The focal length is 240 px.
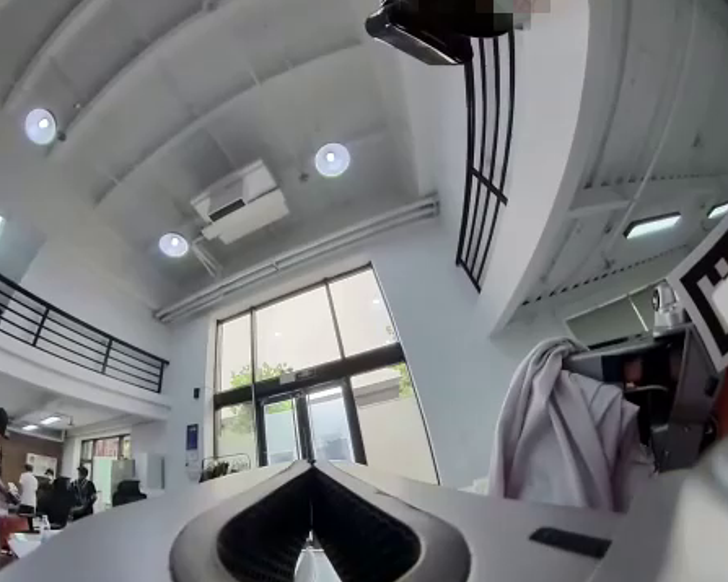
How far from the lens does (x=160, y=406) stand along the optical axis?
3404 mm

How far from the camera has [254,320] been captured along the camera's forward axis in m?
4.705

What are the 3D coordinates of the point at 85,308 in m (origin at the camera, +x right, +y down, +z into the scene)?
(-4.995, 0.059, 2.746)

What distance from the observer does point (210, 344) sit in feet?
14.157

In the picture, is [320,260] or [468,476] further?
[320,260]

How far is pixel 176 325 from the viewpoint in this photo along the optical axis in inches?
185.69

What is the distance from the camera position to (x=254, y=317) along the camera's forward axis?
15.598ft

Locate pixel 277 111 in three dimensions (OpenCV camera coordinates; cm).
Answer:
(-129.0, -311.6, 368.5)

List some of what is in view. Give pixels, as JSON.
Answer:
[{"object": "garment", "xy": [570, 434]}]

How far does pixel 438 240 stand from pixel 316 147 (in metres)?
2.791

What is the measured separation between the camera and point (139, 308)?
3.989 meters

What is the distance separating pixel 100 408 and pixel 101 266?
291.7 centimetres

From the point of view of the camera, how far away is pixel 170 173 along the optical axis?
11.951ft

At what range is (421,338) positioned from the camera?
12.201 ft

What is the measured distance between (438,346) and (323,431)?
2.189m

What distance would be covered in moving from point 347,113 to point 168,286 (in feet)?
17.990

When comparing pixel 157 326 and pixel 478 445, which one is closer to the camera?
pixel 478 445
